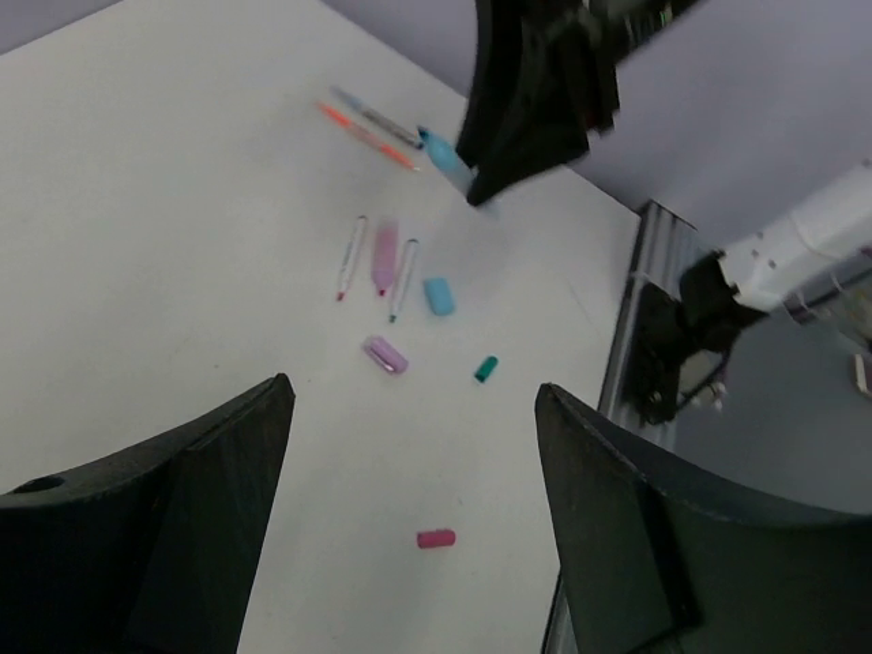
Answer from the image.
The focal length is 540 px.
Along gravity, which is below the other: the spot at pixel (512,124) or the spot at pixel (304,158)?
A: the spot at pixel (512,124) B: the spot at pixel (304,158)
B
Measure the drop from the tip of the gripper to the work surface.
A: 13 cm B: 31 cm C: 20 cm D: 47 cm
B
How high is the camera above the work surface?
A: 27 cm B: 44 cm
B
